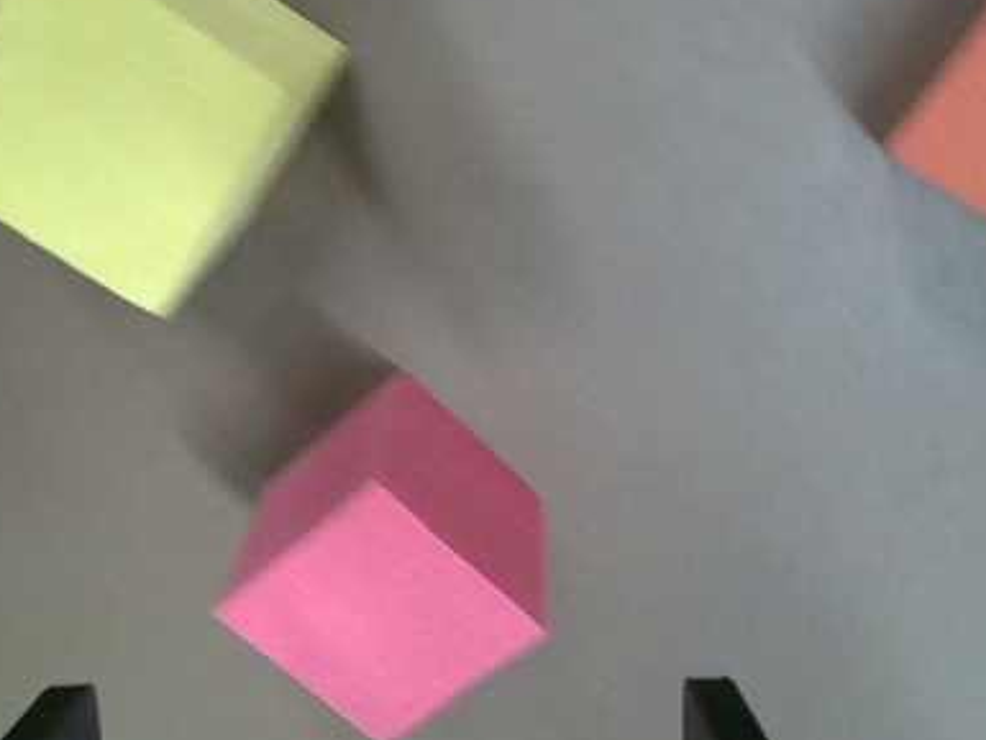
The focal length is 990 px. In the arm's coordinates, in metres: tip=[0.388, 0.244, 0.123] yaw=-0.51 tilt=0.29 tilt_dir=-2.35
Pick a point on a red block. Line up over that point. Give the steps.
Red block: at (382, 587)
Going straight down, the gripper lands at: (452, 368)
Error right in the image ~ -0.014 m
Error up in the image ~ -0.034 m
Image right, in the arm's axes = (cos(yaw), sin(yaw)) = (cos(-0.51), sin(-0.51)) = (0.873, -0.488)
Image up, in the arm's axes = (-sin(yaw), cos(yaw)) = (0.488, 0.873)
Move = error right * image right + error up * image up = -0.014 * (0.873, -0.488) + (-0.034) * (0.488, 0.873) = (-0.029, -0.023) m
Target = tip + move = (0.388, 0.244) + (-0.029, -0.023) = (0.359, 0.221) m
Length of the move = sqrt((-0.029)**2 + (-0.023)**2) = 0.037 m
Already lined up (within 0.02 m)? 0.037 >= 0.02, so no
